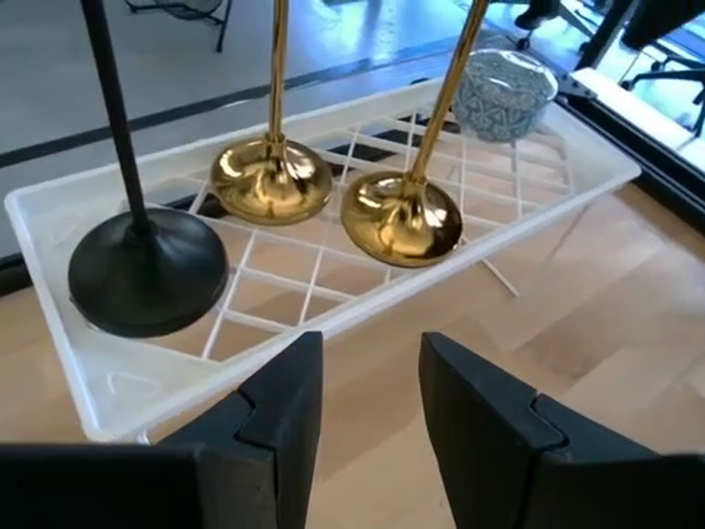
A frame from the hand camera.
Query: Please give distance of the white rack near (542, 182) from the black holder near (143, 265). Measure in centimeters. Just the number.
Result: 23.7
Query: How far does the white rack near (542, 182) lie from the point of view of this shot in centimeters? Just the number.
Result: 30.1
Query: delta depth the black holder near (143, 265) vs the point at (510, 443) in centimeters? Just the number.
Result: 12.8
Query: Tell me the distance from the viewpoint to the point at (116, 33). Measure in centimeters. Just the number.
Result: 206.2
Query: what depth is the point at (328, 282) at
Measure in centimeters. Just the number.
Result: 41.3
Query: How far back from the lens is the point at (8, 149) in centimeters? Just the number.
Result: 152.4
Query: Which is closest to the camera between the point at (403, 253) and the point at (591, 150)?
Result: point at (403, 253)
